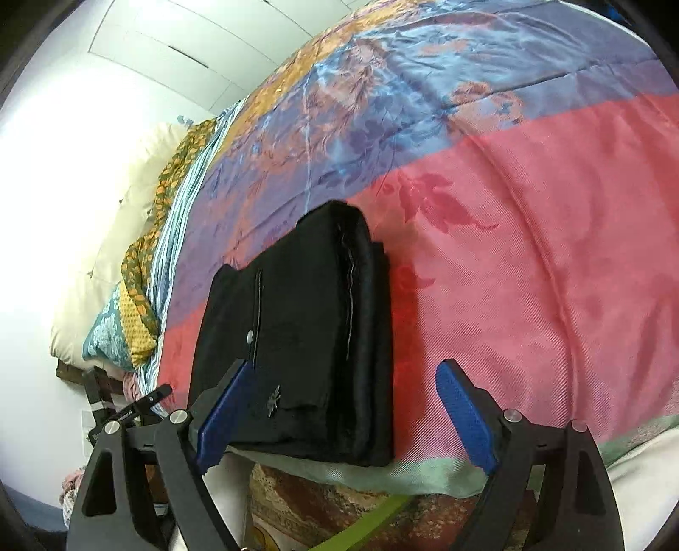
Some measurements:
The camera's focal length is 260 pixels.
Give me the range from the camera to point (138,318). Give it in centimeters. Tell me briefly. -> The range from the camera to point (138,318) is 71.9 cm.
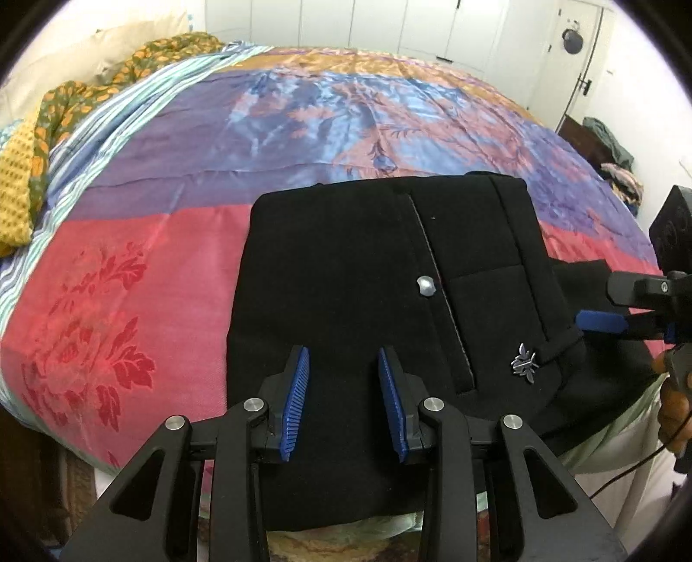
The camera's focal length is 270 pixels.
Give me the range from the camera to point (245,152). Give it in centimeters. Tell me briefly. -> The range from the camera to point (245,152) is 29.1 cm.
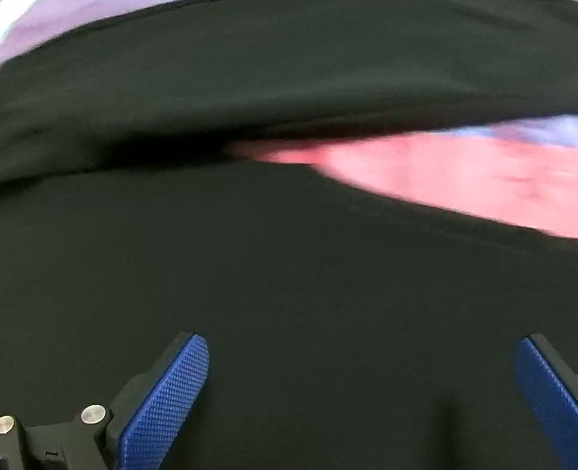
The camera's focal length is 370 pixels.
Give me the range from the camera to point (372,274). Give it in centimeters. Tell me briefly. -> The range from the camera to point (372,274) is 14.9 cm.
